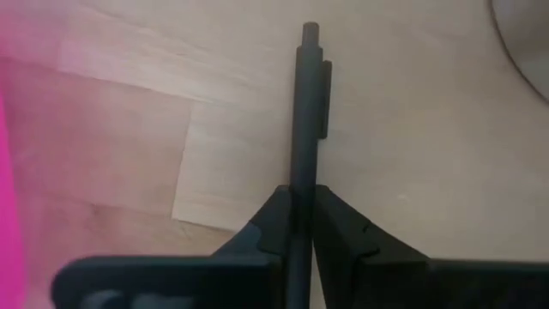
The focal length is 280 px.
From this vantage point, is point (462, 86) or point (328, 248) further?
point (462, 86)

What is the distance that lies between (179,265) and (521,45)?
0.425 feet

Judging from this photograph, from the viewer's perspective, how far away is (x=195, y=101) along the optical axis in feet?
0.296

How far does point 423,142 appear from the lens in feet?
0.322

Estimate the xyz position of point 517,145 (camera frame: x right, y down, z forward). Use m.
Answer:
(0.089, -0.003, 0.102)

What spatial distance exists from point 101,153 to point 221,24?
0.055m

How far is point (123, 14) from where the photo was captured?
0.285ft

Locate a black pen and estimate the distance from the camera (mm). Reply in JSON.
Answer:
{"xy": [306, 121], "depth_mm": 90}

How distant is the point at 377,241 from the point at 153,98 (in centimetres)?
7.7

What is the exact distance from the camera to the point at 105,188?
0.086 metres

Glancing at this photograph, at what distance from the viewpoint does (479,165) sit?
10.1 cm

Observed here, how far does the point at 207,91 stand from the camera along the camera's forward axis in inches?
3.56

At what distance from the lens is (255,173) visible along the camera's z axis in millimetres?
93

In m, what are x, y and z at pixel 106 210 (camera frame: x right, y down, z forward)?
(-0.052, 0.018, 0.087)

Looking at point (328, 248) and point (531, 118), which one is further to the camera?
point (531, 118)

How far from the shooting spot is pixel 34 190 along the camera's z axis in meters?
0.084
